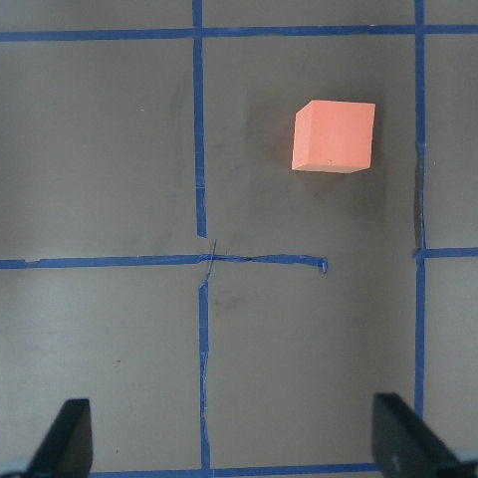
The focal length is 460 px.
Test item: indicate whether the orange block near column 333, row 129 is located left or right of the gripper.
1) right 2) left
1)
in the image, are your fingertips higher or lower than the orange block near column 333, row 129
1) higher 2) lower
2)
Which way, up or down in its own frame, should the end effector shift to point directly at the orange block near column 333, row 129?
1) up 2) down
1)
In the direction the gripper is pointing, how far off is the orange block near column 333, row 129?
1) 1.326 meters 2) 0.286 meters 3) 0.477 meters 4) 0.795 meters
2)
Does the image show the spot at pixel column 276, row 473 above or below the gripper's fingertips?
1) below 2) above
1)
